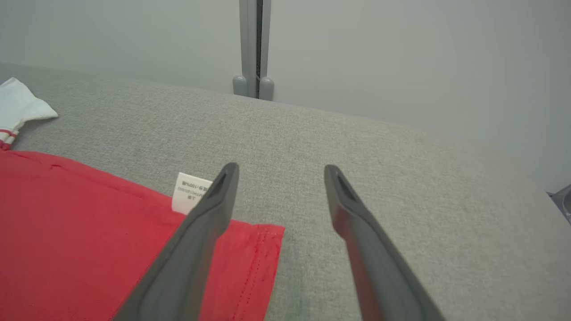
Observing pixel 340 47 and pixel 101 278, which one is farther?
pixel 340 47

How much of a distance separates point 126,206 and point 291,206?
0.411 ft

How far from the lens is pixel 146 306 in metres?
0.05

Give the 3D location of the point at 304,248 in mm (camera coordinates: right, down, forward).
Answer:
(15, 67, 159)

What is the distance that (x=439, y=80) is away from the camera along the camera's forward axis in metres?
0.50

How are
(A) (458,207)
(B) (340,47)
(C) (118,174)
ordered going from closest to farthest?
(C) (118,174), (A) (458,207), (B) (340,47)

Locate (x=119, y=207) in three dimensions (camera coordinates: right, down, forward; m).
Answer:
(-0.121, 0.036, 0.157)

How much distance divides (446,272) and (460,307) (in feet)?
0.08

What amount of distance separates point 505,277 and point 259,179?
0.21 m

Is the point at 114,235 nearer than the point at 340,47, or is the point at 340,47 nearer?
the point at 114,235

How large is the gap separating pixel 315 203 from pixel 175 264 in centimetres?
14.1

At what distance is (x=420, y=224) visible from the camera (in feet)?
0.61

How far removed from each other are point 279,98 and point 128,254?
0.53 meters

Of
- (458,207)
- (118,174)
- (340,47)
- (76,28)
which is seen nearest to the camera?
(118,174)

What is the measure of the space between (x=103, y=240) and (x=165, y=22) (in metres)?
0.54

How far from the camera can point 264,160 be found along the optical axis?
21.4 centimetres

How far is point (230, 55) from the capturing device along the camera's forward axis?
529 mm

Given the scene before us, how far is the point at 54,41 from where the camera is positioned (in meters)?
0.57

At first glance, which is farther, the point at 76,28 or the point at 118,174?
the point at 76,28

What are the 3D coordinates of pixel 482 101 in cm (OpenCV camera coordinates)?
(49.0, -13.9, 51.2)

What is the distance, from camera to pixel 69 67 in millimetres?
626

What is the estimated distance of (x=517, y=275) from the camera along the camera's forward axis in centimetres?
16.2

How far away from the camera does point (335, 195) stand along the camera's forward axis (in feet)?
0.29
